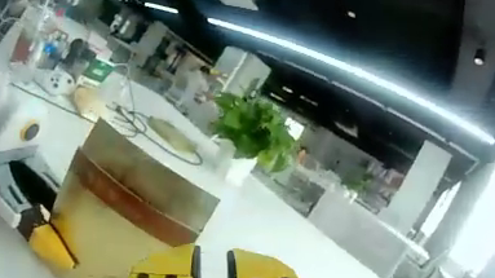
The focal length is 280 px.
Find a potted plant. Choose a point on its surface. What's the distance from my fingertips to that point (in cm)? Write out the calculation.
Where the fingertips would meet: pixel (245, 228), depth: about 12.8 cm
Potted plant: pixel (252, 131), depth: about 91.4 cm
Forward = object depth - fingertip depth = 91.4 - 12.8 = 78.6 cm
Right of the fingertips: about 8.8 cm
Down from the fingertips: about -0.5 cm
Total distance = sqrt(forward^2 + right^2 + down^2) = sqrt(78.6^2 + 8.8^2 + (-0.5)^2) = 79.1 cm
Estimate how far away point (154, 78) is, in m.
5.593
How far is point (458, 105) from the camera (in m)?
2.864
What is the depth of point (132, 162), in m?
0.205
